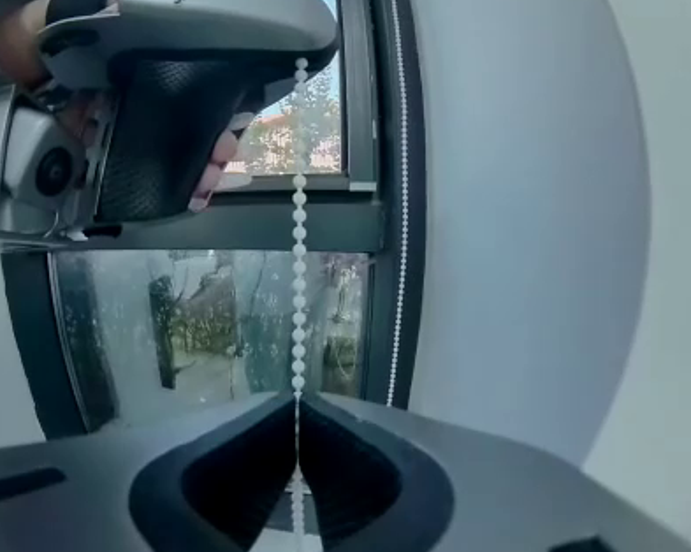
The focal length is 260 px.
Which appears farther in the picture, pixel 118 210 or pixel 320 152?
pixel 320 152

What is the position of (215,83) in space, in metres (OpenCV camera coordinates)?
(-0.048, -0.075, 0.080)

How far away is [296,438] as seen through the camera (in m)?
0.10

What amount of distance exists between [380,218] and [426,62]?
0.604ft

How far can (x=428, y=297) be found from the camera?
28.3 cm

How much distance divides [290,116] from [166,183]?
0.31m

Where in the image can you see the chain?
[301, 224]

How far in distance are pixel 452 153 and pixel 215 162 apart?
205mm

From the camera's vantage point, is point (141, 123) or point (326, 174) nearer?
point (141, 123)

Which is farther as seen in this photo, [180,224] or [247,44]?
[180,224]

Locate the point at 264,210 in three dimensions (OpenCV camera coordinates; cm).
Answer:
(-10.0, -8.3, 31.4)

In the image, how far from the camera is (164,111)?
3.12 inches

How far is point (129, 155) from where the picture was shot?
80 millimetres

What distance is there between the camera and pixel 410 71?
0.807ft

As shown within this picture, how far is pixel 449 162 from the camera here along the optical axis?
0.23 meters

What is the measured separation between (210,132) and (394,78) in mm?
250

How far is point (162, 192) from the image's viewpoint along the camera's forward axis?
91mm

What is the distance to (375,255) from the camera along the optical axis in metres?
0.35
